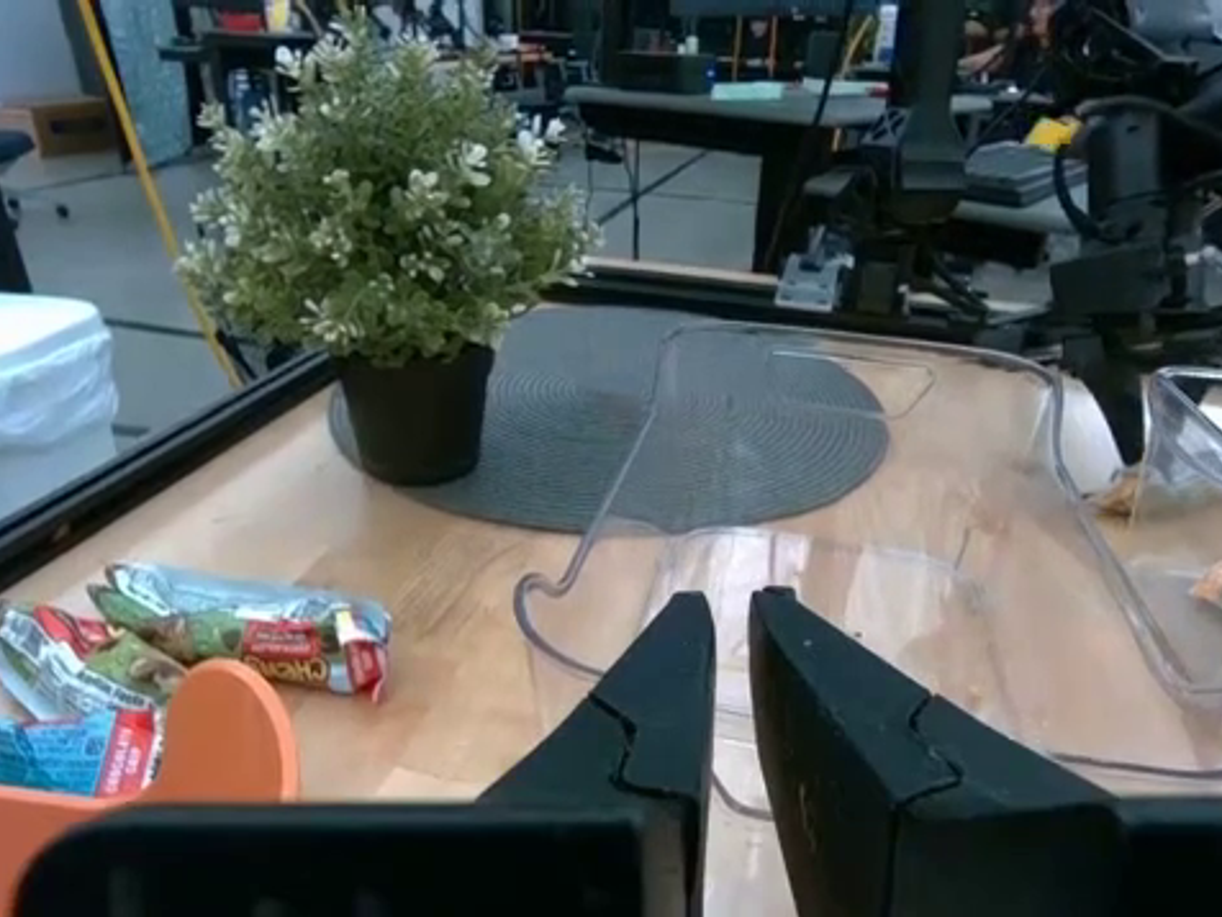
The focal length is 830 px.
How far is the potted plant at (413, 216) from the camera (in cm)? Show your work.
Actual size ≈ 14.6 cm
Edges: (283, 343), (516, 118)
Apparent size = √((516 - 283)² + (343 - 118)²) = 324 px
Depth = focal length × actual size / apparent size = 830 × 14.6 / 324 = 37.4 cm
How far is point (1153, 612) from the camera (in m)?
0.393
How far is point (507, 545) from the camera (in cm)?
42.2
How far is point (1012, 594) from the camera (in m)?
0.402
